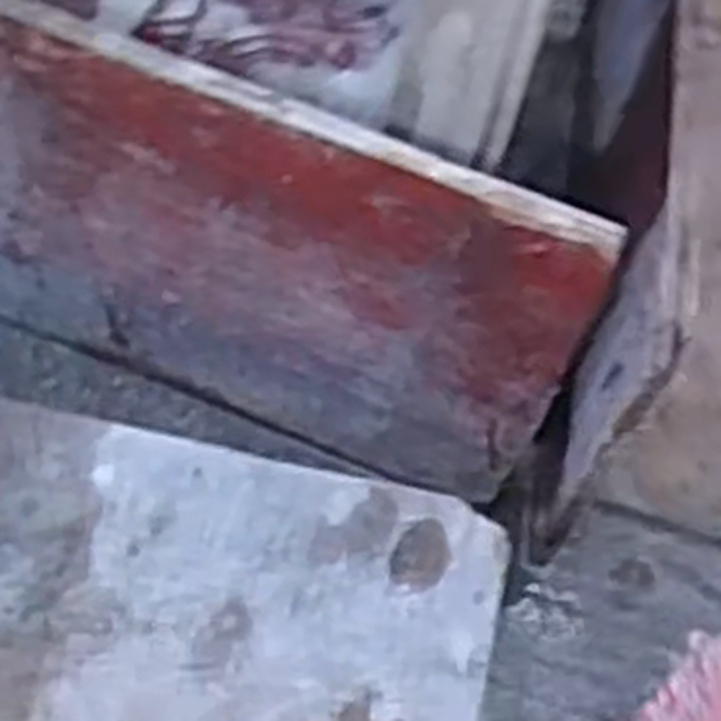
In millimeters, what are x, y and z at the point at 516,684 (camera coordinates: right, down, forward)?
(127, 264, 1178)

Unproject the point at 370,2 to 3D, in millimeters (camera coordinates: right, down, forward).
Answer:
(7, -268, 1069)

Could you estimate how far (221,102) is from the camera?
89.6 cm

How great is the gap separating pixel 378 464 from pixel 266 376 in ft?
0.427

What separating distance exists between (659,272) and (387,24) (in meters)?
0.285

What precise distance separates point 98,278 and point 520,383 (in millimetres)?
348

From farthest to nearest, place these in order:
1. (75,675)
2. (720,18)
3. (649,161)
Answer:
(720,18)
(649,161)
(75,675)

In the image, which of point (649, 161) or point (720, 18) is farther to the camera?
point (720, 18)

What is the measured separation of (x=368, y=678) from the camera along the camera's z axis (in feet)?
3.007

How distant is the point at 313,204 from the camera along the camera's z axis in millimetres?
951

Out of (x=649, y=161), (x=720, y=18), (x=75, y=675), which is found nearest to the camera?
(x=75, y=675)

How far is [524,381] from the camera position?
102.6cm

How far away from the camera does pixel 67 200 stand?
106.2cm

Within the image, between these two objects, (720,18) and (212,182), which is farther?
(720,18)

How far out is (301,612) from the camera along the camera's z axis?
36.62 inches

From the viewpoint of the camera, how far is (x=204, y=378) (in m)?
1.211

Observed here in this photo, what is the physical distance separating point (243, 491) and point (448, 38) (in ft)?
1.062

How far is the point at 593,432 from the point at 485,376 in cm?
9.0

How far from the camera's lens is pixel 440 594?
0.940 m

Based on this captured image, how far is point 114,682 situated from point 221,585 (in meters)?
0.092

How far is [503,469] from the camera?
1.154 metres

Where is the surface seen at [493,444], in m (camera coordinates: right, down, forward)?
(0.103, 0.065, 1.123)
